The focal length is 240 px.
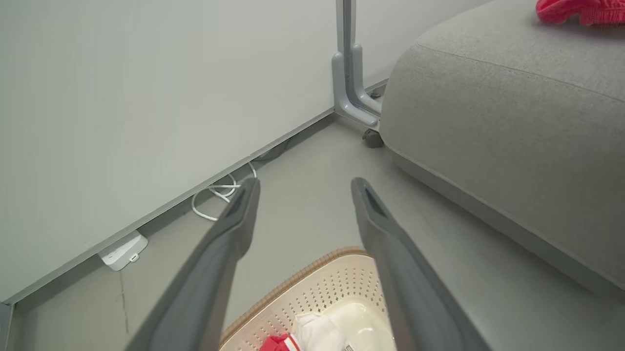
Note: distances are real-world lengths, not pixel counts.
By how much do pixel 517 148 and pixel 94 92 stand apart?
0.66m

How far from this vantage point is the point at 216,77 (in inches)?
19.53

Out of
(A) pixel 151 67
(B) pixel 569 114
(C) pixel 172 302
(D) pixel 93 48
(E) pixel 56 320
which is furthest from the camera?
(E) pixel 56 320

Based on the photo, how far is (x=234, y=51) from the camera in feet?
1.62

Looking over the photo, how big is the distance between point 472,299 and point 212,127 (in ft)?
2.07

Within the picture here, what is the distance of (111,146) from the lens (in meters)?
0.44

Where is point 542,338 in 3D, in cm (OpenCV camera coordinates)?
(37.4, 28.0, 35.8)

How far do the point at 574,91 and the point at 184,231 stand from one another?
0.77 meters

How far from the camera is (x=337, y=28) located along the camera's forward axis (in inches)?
24.60

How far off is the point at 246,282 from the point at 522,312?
509 mm

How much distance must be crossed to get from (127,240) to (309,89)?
605 mm

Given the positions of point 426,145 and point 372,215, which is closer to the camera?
point 372,215

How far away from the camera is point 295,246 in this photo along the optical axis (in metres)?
0.54

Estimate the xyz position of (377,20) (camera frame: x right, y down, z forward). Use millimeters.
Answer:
(195, -439, 701)

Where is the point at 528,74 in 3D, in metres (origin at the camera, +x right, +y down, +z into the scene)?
(0.285, -0.123, 0.302)

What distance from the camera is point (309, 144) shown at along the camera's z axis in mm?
782

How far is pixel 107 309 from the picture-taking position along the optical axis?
0.48 metres

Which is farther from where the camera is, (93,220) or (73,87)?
(93,220)

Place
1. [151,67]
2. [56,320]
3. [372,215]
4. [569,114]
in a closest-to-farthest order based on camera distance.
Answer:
1. [372,215]
2. [569,114]
3. [151,67]
4. [56,320]

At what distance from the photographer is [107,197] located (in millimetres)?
475

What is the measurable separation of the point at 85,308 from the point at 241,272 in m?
0.36

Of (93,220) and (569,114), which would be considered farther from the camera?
(93,220)

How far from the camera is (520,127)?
31.5cm
